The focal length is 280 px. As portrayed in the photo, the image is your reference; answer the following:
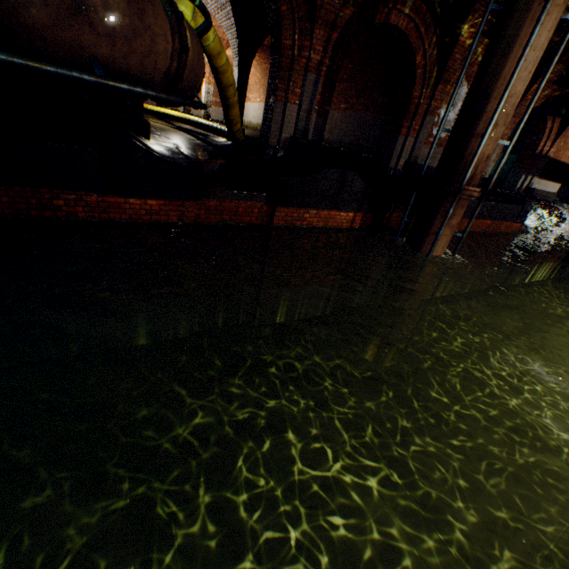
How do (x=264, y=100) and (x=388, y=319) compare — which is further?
(x=264, y=100)

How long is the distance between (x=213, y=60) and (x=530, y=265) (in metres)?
18.8

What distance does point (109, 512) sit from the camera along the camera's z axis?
474 cm

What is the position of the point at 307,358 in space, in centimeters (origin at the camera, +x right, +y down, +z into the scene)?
(68, 217, 836)

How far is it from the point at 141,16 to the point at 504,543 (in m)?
10.1

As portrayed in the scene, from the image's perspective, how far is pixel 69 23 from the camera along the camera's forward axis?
2.58 metres

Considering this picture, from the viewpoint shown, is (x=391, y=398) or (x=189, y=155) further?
(x=391, y=398)

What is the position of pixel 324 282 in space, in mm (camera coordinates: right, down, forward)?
(1231, -55, 8756)

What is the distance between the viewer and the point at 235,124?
24.4 feet

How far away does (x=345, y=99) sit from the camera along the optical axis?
1314 cm

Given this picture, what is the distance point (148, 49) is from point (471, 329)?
13.9 metres

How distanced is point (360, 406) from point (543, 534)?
4.19 metres

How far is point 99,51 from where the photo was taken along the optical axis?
9.35 ft

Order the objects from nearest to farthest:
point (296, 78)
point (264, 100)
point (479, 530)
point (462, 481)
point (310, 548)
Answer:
point (310, 548) → point (479, 530) → point (462, 481) → point (296, 78) → point (264, 100)

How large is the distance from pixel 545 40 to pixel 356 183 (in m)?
4.09

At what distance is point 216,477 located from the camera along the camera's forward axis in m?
5.58

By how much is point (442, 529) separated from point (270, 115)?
33.8 feet

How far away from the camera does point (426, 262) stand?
704cm

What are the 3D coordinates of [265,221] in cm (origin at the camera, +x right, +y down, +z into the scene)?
(-46, -154, 694)

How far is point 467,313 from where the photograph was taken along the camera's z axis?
12951 mm

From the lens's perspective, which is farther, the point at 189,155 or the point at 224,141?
the point at 224,141

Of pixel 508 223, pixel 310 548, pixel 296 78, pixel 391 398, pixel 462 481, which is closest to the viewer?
pixel 310 548

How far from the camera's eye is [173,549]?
14.8 feet
